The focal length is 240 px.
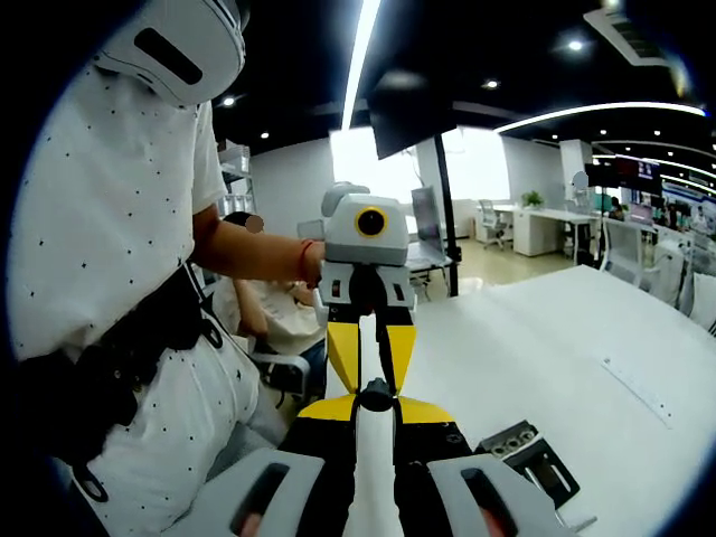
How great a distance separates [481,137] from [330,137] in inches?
120.08

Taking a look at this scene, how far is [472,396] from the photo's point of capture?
35.9 centimetres

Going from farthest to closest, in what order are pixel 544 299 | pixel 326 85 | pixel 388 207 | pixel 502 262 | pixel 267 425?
pixel 502 262, pixel 326 85, pixel 544 299, pixel 267 425, pixel 388 207

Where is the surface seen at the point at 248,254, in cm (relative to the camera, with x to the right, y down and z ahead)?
(-17.0, -4.2, 30.5)

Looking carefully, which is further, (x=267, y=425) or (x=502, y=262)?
(x=502, y=262)

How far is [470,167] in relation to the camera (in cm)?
402.3

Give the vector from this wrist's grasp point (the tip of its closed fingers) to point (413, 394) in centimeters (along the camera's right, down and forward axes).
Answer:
(7.7, 14.0, 27.1)

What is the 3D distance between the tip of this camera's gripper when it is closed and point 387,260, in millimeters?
131

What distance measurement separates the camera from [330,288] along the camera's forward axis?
0.195 m

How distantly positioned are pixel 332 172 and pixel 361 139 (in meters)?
0.843

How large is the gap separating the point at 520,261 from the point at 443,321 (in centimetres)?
314.9

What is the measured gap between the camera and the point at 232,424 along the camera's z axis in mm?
178

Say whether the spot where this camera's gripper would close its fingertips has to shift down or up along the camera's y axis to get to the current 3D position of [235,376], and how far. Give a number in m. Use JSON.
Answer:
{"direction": "down", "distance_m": 0.039}

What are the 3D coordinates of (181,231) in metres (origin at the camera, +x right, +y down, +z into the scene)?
(-0.177, -0.050, 0.169)

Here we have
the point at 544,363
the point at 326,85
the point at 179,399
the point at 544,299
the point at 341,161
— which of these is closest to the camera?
the point at 179,399

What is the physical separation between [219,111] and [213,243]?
11.227 feet

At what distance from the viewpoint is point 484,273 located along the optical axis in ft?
9.059

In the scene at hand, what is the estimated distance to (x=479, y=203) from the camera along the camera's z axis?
3.794m

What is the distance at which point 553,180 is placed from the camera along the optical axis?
13.142 ft

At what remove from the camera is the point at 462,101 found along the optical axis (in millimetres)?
2553

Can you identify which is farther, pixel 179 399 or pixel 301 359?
pixel 301 359

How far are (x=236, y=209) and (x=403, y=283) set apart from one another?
2524 mm

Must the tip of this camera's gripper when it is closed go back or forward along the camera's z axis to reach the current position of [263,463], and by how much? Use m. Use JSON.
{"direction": "back", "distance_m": 0.076}

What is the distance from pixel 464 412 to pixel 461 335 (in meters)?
0.238

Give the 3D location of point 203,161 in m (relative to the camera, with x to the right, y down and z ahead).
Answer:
(-0.234, -0.173, 0.241)

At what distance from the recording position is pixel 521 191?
413.5cm

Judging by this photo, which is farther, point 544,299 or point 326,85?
point 326,85
